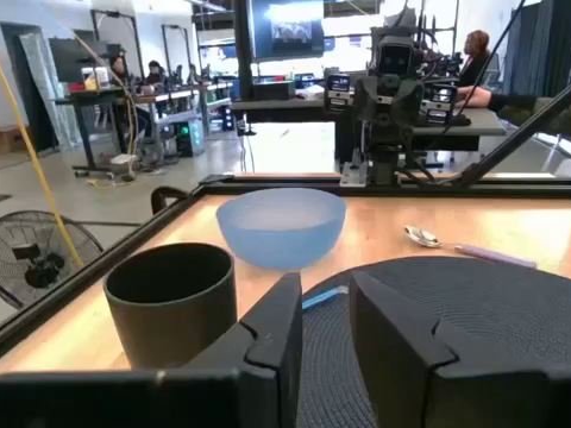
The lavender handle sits 17.6 inches from the gripper's fingertips.
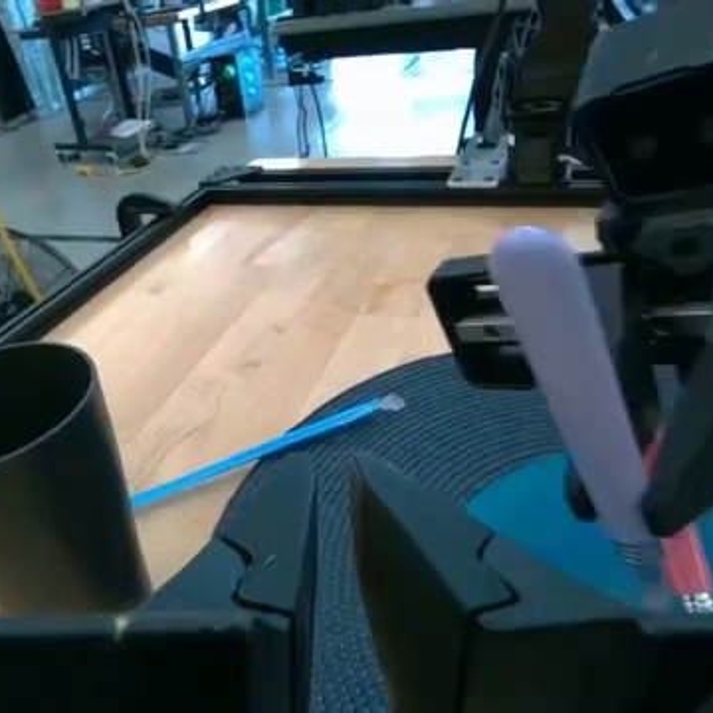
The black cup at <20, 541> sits 5.6 inches from the gripper's fingertips.
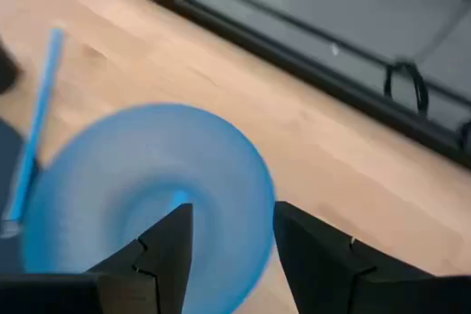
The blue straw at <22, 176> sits 9.9 inches from the gripper's fingertips.
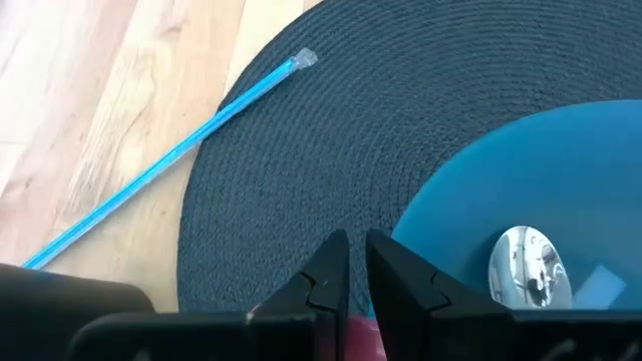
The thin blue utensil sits 5.7 inches from the gripper's fingertips.
